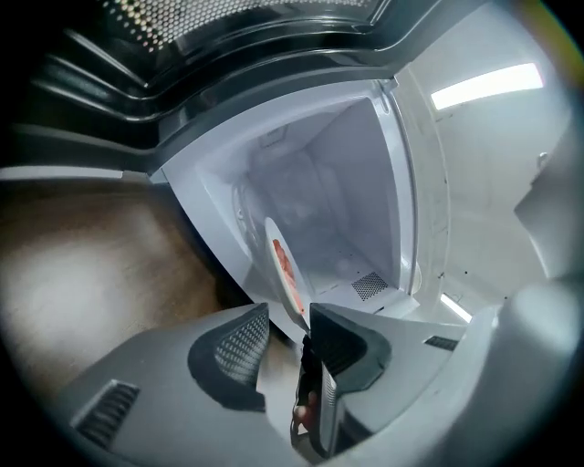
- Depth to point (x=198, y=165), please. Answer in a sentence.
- It's roughly 9.5 centimeters from the lens.
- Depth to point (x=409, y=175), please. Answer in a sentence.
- It's roughly 12.1 centimeters from the lens.
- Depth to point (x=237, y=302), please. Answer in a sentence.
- It's roughly 14.9 centimeters from the lens.
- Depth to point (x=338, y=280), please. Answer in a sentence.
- It's roughly 26.9 centimeters from the lens.
